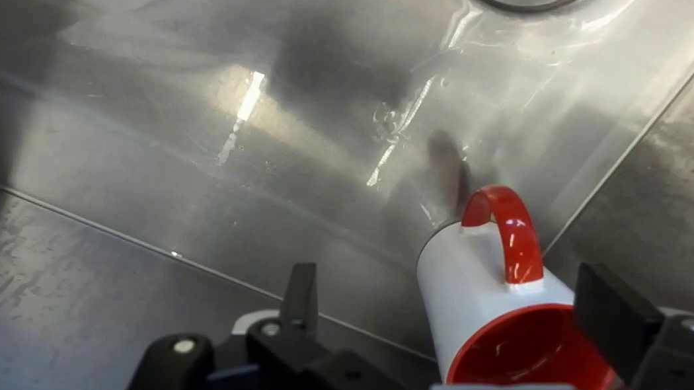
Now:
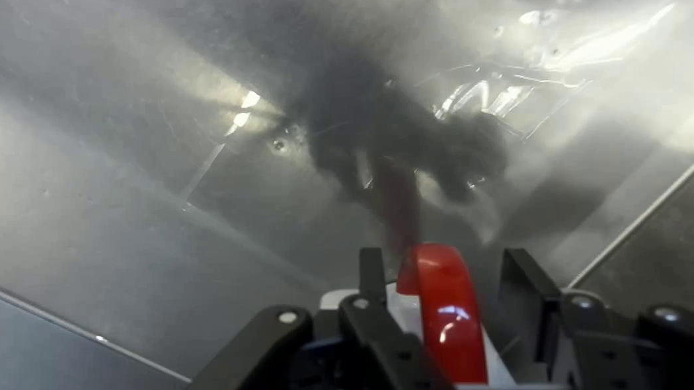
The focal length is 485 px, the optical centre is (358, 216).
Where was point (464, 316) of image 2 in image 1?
[517, 223]
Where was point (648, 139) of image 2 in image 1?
[618, 106]
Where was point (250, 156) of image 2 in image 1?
[351, 142]
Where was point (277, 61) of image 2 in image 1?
[370, 76]
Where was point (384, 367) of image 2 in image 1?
on the gripper
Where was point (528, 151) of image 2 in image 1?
[538, 121]
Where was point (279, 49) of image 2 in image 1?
[372, 68]
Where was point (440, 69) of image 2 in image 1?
[478, 71]
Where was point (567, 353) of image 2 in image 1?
on the gripper
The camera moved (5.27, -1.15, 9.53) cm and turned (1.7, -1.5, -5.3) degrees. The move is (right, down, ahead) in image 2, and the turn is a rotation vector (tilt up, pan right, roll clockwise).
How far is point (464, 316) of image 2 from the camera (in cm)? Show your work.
Same point in image 1: (517, 223)
Lens distortion: small
Corrected for the turn = (517, 223) rotated by (-1.7, 1.5, 5.3) degrees = (529, 253)
Parallax in x = 529 - 464 = 65 px
Pixels from centre = 529 - 358 = 171 px
Depth = (focal length * move right - pixels from centre * move ahead) / parallax = (485 * 5.27 - 171 * 9.53) / 65 = (2555.95 - 1629.63) / 65 = 926.32 / 65 = 14.3 cm
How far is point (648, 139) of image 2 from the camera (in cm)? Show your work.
Same point in image 1: (618, 106)
Lens distortion: small
Corrected for the turn = (618, 106) rotated by (-1.7, 1.5, 5.3) degrees = (642, 145)
Parallax in x = 642 - 648 = -6 px, too small to triangulate
Depth by eye ≈ 20.7 cm
